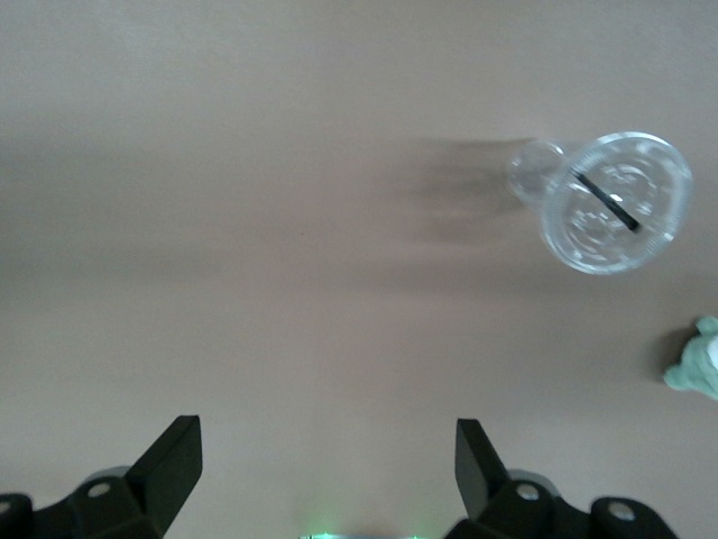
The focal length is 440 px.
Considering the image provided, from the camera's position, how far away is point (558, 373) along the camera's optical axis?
0.521 meters

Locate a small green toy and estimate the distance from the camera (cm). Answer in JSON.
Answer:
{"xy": [698, 361], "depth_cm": 47.0}

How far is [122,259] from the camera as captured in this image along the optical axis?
45.6cm

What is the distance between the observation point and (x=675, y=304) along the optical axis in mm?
487

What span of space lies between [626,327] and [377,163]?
0.345 metres

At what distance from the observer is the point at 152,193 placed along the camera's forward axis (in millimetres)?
429

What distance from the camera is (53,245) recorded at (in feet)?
1.472

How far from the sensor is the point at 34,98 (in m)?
0.394

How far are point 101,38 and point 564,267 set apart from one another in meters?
0.497

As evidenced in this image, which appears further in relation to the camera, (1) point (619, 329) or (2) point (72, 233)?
(1) point (619, 329)

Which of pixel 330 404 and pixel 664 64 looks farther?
pixel 330 404

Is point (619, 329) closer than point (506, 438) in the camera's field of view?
Yes

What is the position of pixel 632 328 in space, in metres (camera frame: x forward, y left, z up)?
(0.498, -0.313, -0.066)

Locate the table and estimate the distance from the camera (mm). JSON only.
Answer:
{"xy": [325, 450], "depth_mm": 565}

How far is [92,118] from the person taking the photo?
0.401m

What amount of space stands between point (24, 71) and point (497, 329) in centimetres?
53.0

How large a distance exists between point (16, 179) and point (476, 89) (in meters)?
0.451

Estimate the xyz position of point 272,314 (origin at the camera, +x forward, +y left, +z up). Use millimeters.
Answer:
(484, 100, -49)

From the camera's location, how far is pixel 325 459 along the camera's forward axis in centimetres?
57.1
